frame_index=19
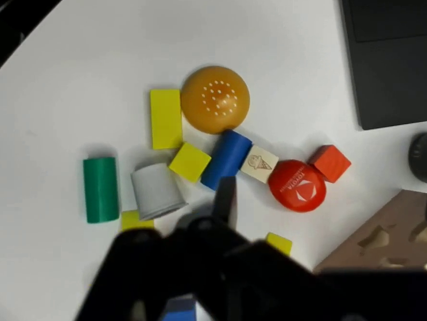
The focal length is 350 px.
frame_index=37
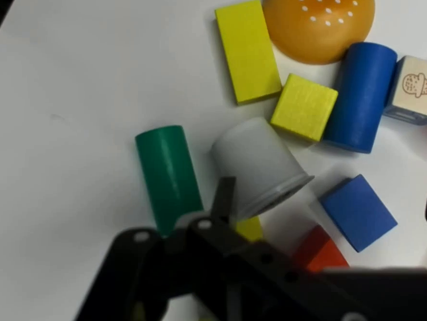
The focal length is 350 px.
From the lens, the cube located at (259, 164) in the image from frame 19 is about 14.3 inches away.
